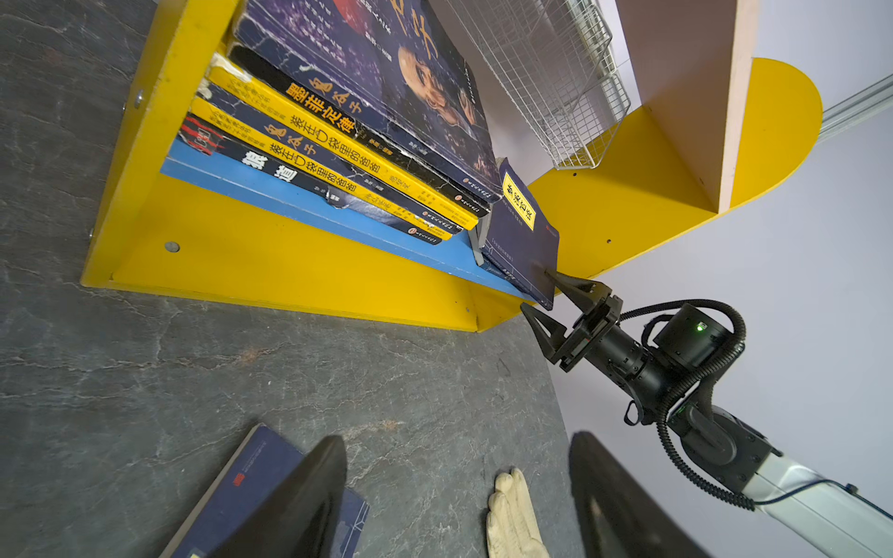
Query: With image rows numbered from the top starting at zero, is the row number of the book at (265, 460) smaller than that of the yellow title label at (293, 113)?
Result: No
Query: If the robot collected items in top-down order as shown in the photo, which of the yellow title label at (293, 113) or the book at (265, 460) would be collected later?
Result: The book
